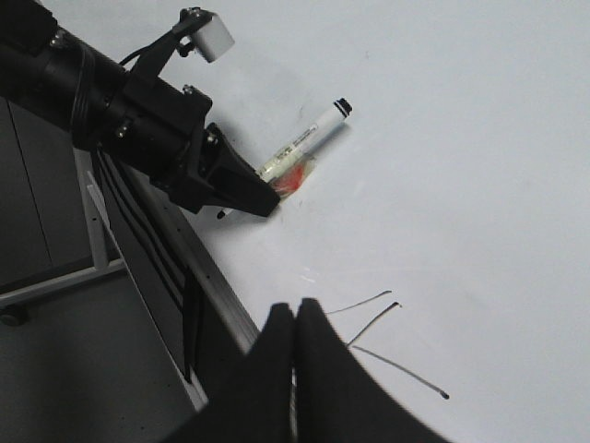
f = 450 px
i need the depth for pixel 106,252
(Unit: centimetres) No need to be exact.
142

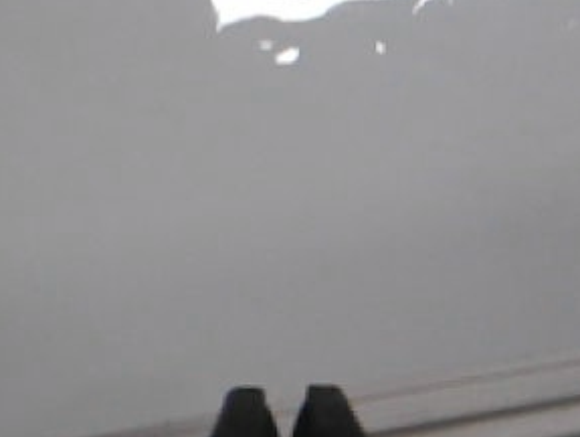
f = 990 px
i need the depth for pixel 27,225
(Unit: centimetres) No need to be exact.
20

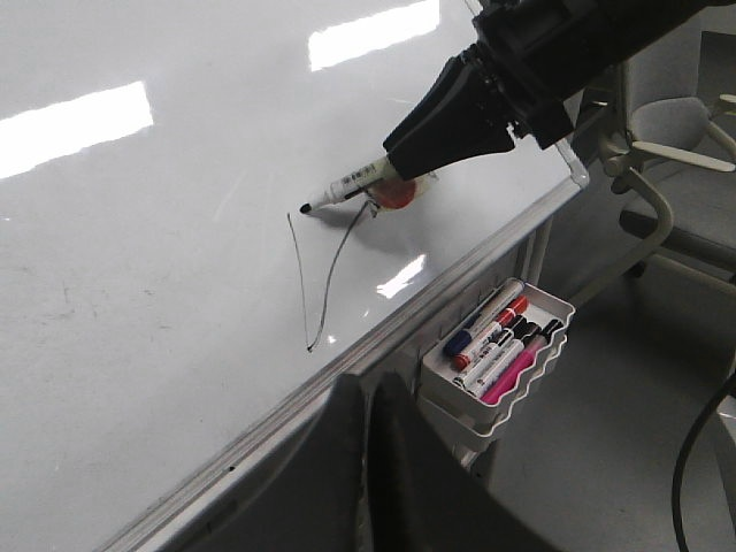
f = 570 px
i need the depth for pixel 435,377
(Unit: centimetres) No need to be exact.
55

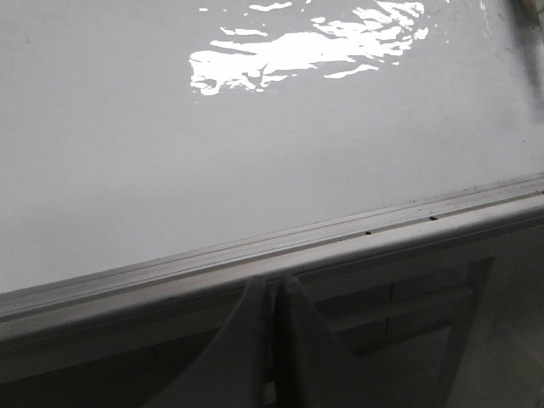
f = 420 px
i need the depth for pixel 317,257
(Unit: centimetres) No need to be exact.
19

